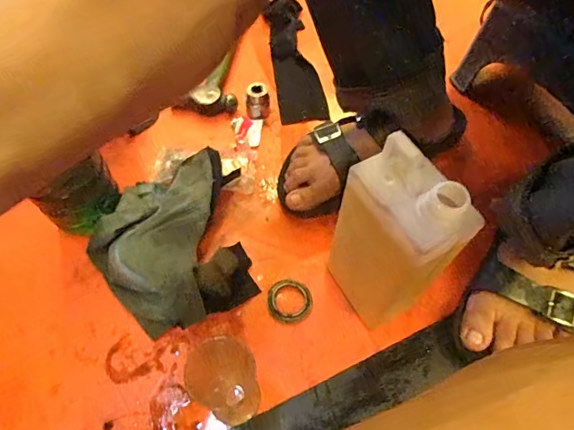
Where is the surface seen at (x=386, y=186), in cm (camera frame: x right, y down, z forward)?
(7.5, -2.2, 32.2)

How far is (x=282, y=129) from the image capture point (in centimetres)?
60.1

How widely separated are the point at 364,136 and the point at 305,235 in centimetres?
13.9

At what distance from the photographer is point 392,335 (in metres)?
0.45

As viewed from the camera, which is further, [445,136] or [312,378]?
[445,136]

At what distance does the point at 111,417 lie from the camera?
15.91 inches

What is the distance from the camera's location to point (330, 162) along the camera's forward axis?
20.33 inches

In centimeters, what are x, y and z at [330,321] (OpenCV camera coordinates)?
(4.7, 11.7, 45.9)

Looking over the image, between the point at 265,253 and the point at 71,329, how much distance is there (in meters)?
0.23

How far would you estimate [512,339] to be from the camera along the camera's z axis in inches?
16.58

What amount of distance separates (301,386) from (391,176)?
23.6 cm

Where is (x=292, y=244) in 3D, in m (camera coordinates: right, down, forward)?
(0.006, 0.035, 0.502)

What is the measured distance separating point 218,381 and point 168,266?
0.421 ft

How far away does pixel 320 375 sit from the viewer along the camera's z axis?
1.405ft

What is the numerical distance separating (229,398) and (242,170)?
278 mm

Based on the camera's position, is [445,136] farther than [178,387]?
Yes

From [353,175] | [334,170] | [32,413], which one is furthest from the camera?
[334,170]

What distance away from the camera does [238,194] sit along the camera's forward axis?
0.53 meters

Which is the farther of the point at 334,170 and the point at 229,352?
the point at 334,170

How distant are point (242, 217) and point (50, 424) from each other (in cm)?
29.2

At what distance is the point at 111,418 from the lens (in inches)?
15.89

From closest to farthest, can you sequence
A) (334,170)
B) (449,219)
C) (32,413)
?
1. (449,219)
2. (32,413)
3. (334,170)

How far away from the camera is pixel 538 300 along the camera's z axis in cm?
42.0
